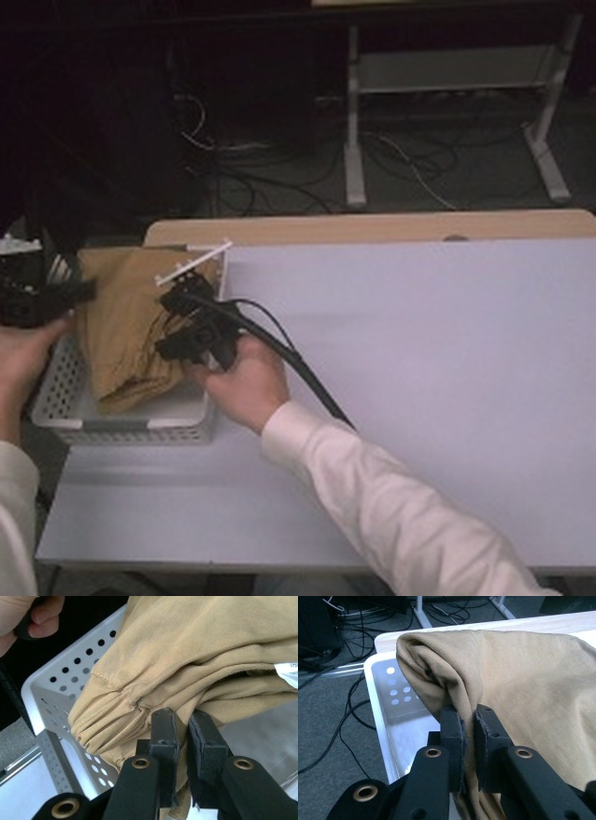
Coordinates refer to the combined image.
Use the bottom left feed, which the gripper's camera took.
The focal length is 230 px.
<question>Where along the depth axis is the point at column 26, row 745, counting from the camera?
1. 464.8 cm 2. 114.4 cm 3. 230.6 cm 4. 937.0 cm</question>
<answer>2</answer>
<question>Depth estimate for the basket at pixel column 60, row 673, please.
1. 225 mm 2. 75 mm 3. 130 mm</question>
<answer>1</answer>
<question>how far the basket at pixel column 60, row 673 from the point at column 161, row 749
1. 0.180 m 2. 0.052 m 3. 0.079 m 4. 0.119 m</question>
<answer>1</answer>
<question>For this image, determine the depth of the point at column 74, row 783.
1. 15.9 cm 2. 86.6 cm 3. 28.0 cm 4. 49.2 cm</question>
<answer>1</answer>
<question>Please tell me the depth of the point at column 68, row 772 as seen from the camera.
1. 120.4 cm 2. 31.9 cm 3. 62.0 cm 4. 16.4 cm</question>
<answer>4</answer>
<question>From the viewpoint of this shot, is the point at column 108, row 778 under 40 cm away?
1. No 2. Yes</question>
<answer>2</answer>
